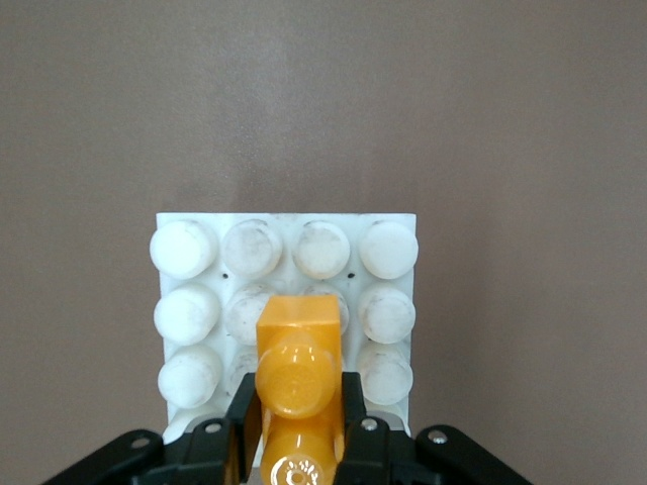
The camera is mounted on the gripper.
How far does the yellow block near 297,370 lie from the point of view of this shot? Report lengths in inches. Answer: 5.0
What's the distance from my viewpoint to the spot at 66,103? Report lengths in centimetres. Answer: 18.8
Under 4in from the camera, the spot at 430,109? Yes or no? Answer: no
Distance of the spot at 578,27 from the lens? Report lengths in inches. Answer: 7.6
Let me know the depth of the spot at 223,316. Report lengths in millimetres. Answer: 196
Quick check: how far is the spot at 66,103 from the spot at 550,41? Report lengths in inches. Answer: 9.5
